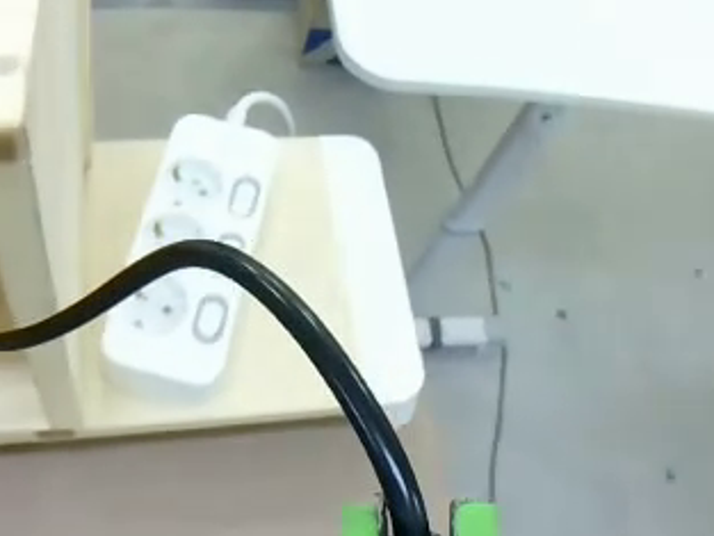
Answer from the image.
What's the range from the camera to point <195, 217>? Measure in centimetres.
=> 48.6 centimetres.
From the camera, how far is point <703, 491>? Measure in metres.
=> Its depth is about 1.570 metres.
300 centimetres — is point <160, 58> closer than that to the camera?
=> Yes.
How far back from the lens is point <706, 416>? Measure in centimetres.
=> Roughly 165.6 centimetres from the viewpoint.
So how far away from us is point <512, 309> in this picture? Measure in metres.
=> I'd say 1.652 metres.
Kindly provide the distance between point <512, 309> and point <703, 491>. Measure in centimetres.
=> 55.9 centimetres
